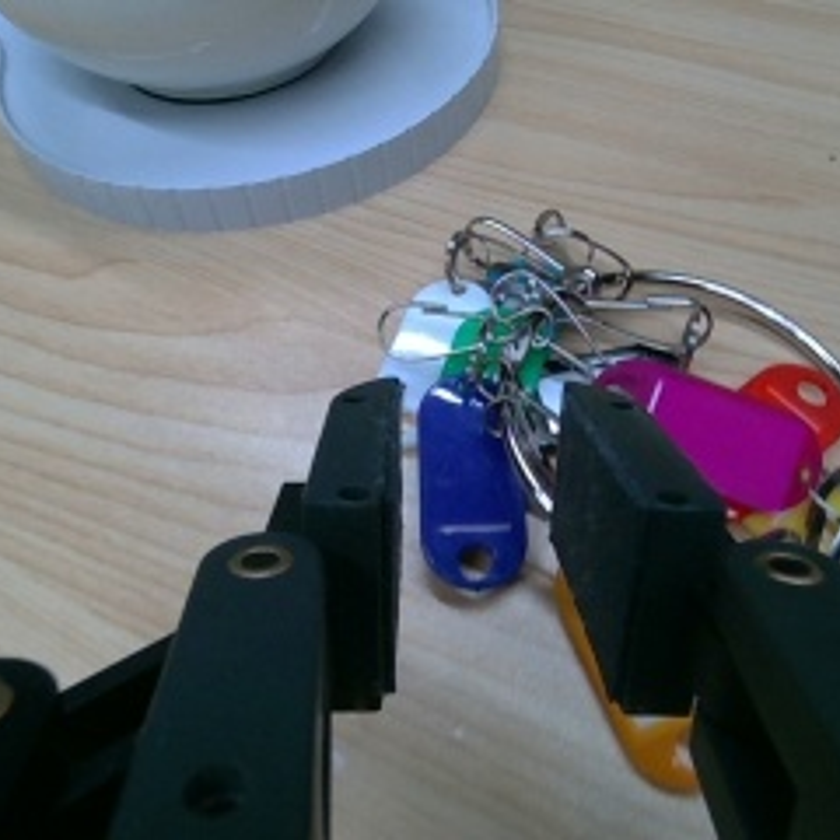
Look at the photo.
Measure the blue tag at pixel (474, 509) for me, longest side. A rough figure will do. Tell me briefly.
The maximum extent of the blue tag at pixel (474, 509) is roughly 2 in.
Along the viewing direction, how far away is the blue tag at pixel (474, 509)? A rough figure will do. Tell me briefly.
The blue tag at pixel (474, 509) sits 6 in from the camera.
